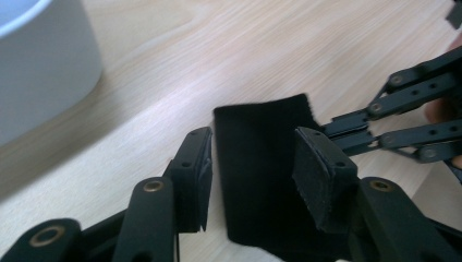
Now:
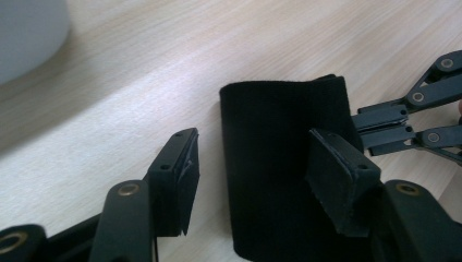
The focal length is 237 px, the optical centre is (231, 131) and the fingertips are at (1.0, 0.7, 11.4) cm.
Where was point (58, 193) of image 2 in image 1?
[95, 194]
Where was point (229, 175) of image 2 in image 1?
[222, 180]
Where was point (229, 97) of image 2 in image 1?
[222, 116]
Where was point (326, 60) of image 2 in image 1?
[306, 79]
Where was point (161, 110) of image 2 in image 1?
[170, 128]
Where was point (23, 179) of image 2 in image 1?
[71, 184]
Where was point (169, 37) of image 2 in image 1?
[175, 70]
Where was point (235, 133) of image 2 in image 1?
[227, 144]
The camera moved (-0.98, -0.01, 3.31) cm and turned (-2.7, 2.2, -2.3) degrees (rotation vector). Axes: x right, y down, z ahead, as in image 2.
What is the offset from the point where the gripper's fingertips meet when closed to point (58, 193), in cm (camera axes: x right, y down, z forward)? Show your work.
Match in image 1: (95, 194)
Lens distortion: small
Without the rotation = (95, 194) rotated by (2.7, -2.2, 2.3) degrees = (82, 178)
Disparity in x = 82 − 58 = 24 px
Pixels from centre = 82 − 231 = -149 px
Depth = (focal length × move right − pixels from centre × move ahead) ÷ disparity = (237 × (-0.98) − (-149) × 3.31) ÷ 24 = (-232.26 − (-493.19)) ÷ 24 = 260.93 ÷ 24 = 10.9 cm
Right of the camera = (x − centre x) × depth ÷ focal length = (58 − 231) × 10.9 ÷ 237 = -8.0 cm
Down from the camera = (y − centre y) × depth ÷ focal length = (193 − 131) × 10.9 ÷ 237 = 2.9 cm
From the fingertips = (right, down, depth) − fingertips = (-8.0, 2.9, 10.9) − (1.0, 0.7, 11.4) = (-9.0, 2.2, -0.5) cm
Between the fingers? no
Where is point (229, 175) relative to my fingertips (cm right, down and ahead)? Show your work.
Match in image 1: (222, 180)
Lens distortion: small
Without the rotation = (222, 180) rotated by (2.7, -2.2, 2.3) degrees = (211, 168)
Disparity in x = 211 − 229 = -18 px
Pixels from centre = 211 − 231 = -20 px
Depth = (focal length × move right − pixels from centre × move ahead) ÷ disparity = (237 × (-0.98) − (-20) × 3.31) ÷ (-18) = (-232.26 − (-66.2)) ÷ (-18) = -166.06 ÷ (-18) = 9.2 cm
Right of the camera = (x − centre x) × depth ÷ focal length = (229 − 231) × 9.2 ÷ 237 = -0.1 cm
Down from the camera = (y − centre y) × depth ÷ focal length = (175 − 131) × 9.2 ÷ 237 = 1.7 cm
From the fingertips = (right, down, depth) − fingertips = (-0.1, 1.7, 9.2) − (1.0, 0.7, 11.4) = (-1.1, 1.0, -2.2) cm
Between the fingers? yes
